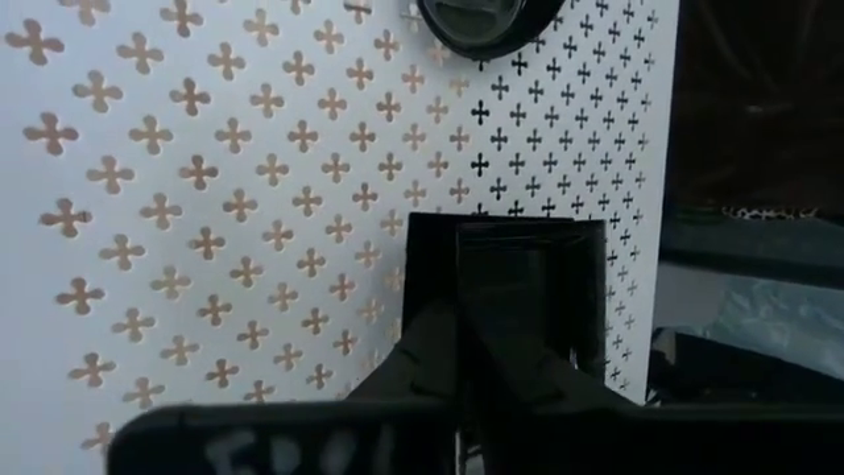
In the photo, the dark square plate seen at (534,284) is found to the right of the gripper.
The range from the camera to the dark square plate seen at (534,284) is 5 in.
